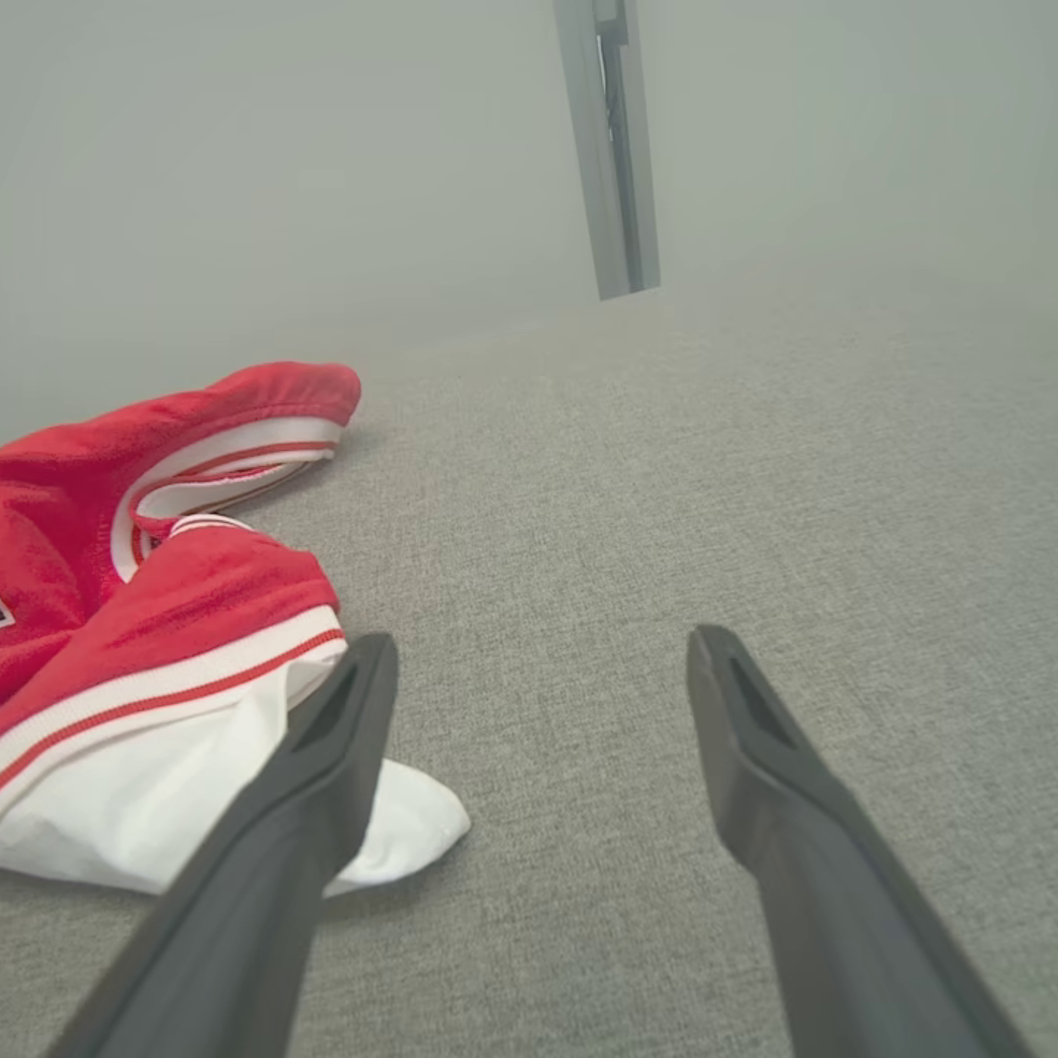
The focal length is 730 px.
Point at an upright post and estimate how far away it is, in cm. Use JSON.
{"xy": [607, 147], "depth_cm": 66.0}
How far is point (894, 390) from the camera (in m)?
0.29
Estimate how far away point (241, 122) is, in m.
0.61
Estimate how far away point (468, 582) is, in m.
0.24
